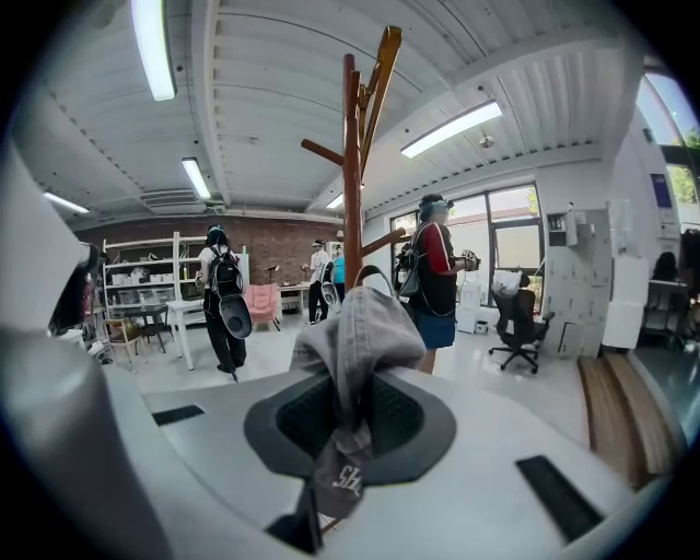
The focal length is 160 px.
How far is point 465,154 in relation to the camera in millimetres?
2043

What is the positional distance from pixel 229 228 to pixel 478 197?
5.919 m

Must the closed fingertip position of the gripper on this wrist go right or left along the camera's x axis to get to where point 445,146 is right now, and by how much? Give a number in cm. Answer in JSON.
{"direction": "right", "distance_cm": 146.1}

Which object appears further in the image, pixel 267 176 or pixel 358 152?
pixel 267 176

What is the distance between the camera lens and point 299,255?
4.717 m

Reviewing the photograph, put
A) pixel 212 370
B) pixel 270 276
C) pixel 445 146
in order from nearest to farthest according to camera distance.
pixel 212 370 < pixel 445 146 < pixel 270 276

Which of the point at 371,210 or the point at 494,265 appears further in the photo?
the point at 371,210

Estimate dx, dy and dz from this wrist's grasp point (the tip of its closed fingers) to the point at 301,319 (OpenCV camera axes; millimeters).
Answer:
(-1193, 887, 3655)

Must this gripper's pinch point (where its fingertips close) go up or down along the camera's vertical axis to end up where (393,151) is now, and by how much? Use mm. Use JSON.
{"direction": "up", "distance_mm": 2152}

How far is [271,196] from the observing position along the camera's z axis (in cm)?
364.8

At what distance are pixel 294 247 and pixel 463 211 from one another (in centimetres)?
442.6

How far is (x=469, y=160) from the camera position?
215.0 cm

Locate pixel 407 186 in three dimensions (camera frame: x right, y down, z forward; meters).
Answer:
(1.295, -2.198, 3.460)

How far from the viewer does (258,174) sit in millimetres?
2632

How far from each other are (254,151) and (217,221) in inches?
99.60

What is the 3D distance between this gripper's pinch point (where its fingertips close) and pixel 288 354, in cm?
243.4

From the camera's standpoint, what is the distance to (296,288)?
4308 millimetres

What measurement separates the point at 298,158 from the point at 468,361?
3956 millimetres

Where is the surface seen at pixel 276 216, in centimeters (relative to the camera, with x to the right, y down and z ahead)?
(-201.0, -170.6, 399.5)

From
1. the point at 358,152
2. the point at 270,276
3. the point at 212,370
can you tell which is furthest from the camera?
the point at 270,276

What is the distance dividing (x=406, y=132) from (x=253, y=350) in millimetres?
3876

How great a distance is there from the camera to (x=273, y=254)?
170.80 inches

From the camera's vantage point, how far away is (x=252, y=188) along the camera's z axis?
123.44 inches

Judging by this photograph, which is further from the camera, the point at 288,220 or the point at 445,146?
the point at 288,220

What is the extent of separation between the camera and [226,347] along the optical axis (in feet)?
5.013

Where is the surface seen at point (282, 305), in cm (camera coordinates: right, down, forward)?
(-191.7, 70.4, 434.7)

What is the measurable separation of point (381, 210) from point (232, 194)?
13.314ft
